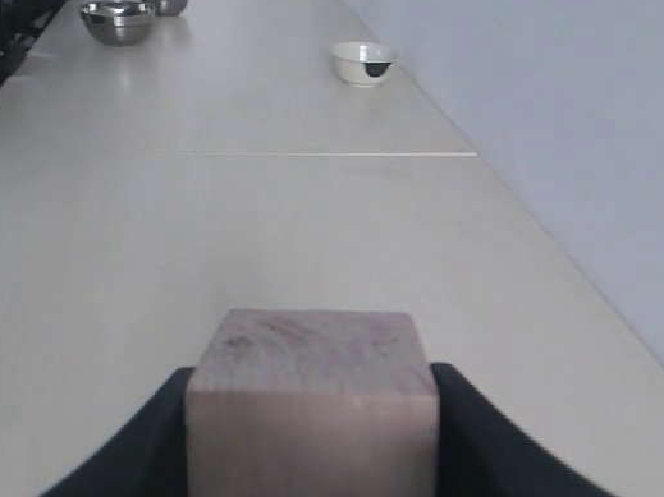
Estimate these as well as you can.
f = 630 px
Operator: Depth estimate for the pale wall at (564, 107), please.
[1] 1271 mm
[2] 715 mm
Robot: 2
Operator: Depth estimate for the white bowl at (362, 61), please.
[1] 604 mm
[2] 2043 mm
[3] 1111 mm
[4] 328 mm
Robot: 3
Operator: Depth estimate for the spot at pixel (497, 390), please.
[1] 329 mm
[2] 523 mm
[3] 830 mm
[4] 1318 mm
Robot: 2
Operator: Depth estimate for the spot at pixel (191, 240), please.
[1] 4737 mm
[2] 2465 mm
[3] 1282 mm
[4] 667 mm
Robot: 4
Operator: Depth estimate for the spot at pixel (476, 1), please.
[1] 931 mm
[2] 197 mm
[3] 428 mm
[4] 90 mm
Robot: 1
